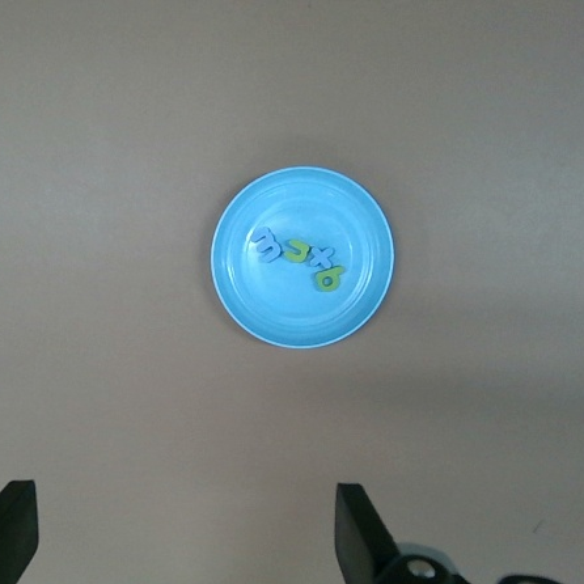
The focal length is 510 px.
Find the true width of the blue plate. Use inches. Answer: About 7.8 inches.
